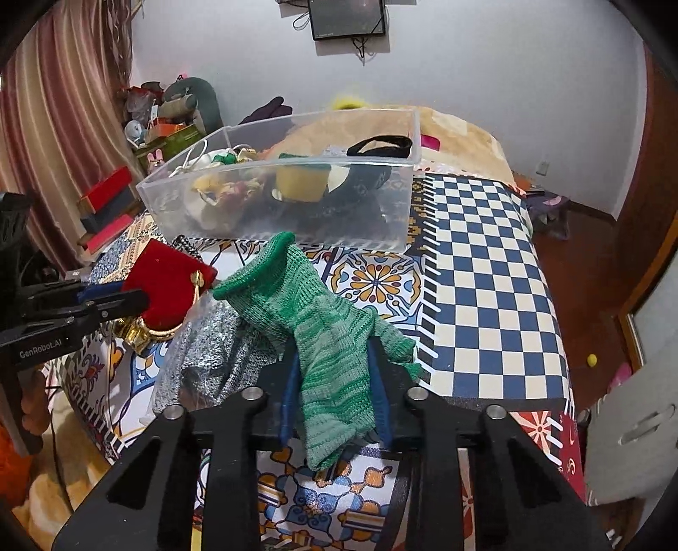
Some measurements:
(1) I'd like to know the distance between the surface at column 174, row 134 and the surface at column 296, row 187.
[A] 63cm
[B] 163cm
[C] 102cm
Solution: B
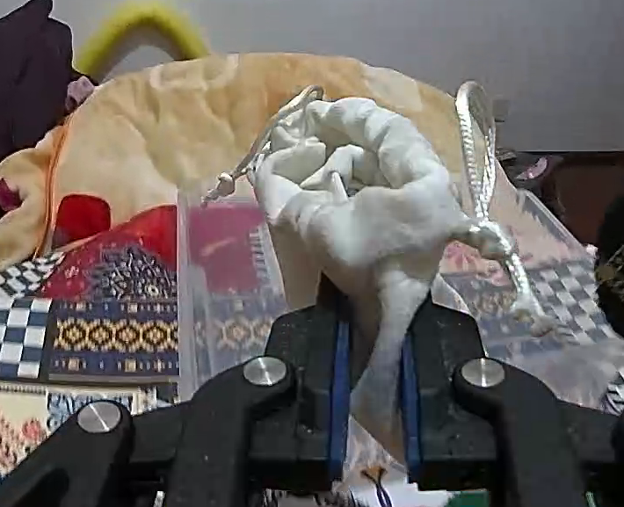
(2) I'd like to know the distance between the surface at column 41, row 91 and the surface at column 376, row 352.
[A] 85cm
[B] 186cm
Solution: A
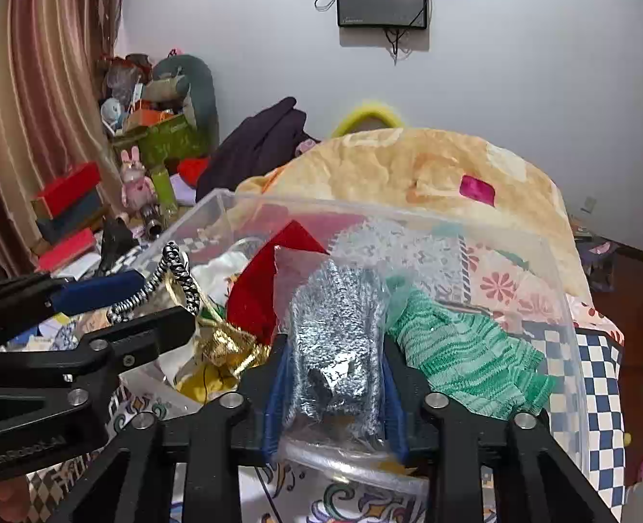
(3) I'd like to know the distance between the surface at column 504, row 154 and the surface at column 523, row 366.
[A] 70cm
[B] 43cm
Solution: A
